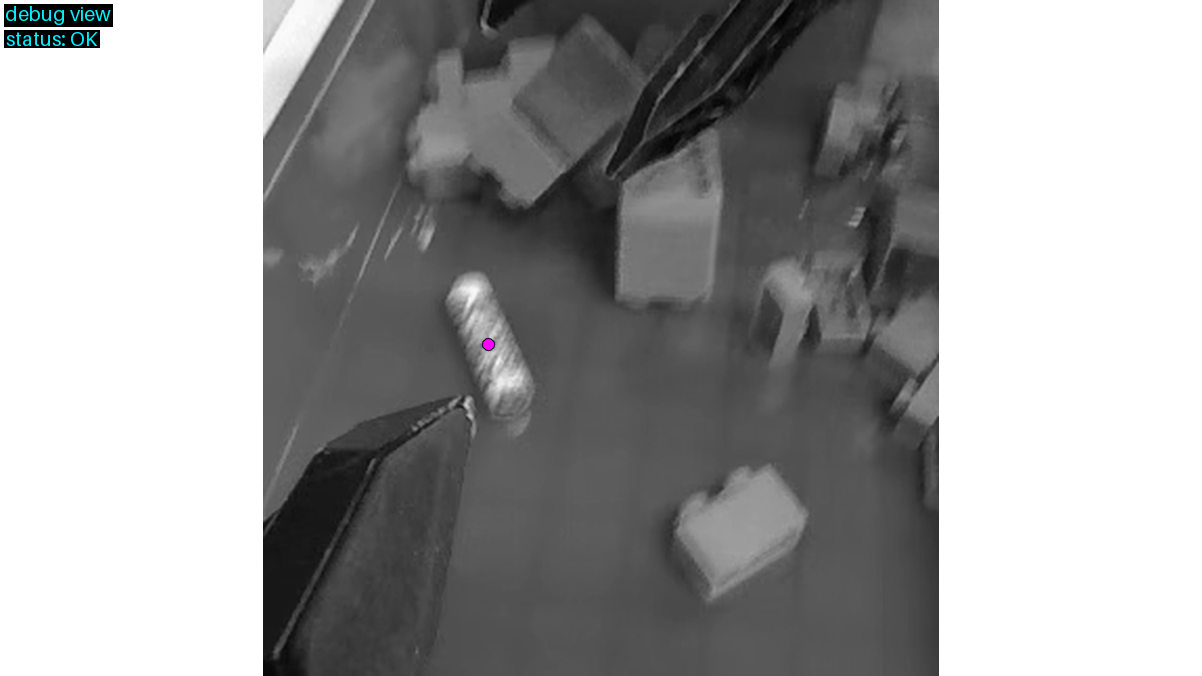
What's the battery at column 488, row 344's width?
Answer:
About 0.6 inches.
